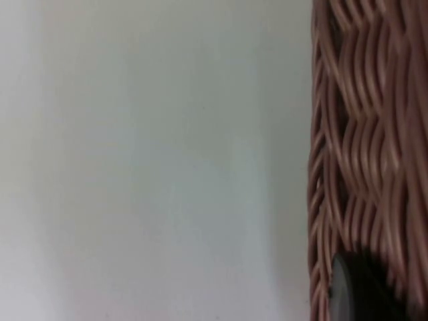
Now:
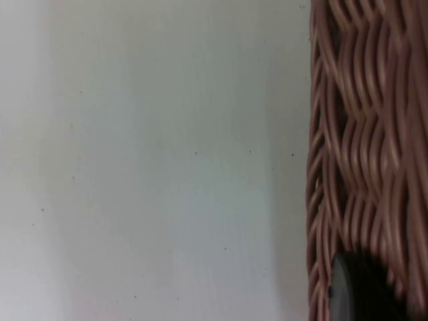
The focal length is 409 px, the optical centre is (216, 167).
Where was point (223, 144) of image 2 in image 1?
[244, 307]
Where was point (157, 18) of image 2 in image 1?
[178, 205]
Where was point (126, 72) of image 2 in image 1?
[153, 259]
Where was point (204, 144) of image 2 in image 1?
[227, 311]
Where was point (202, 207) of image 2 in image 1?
out of view
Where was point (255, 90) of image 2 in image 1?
[271, 252]
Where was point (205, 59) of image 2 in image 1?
[223, 233]
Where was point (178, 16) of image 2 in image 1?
[197, 199]
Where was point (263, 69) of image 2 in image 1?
[277, 232]
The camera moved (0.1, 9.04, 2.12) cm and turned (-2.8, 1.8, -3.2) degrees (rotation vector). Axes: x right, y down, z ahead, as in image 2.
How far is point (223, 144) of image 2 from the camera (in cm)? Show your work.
Match in image 1: (244, 307)
Lens distortion: small
Corrected for the turn = (244, 307) rotated by (2.8, -1.8, 3.2) degrees = (224, 286)
Parallax in y = 286 - 144 = 142 px
Pixels from centre = 286 - 167 = 119 px
Depth = (focal length · move down - pixels from centre · move ahead) / parallax = (409 · 9.04 - 119 · 2.12) / 142 = (3697.36 - 252.28) / 142 = 3445.08 / 142 = 24.3 cm
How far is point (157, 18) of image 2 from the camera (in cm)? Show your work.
Match in image 1: (178, 205)
Lens distortion: small
Corrected for the turn = (178, 205) rotated by (2.8, -1.8, 3.2) degrees = (164, 182)
Parallax in y = 182 - 18 = 164 px
Pixels from centre = 182 - 167 = 15 px
Depth = (focal length · move down - pixels from centre · move ahead) / parallax = (409 · 9.04 - 15 · 2.12) / 164 = (3697.36 - 31.8) / 164 = 3665.56 / 164 = 22.4 cm
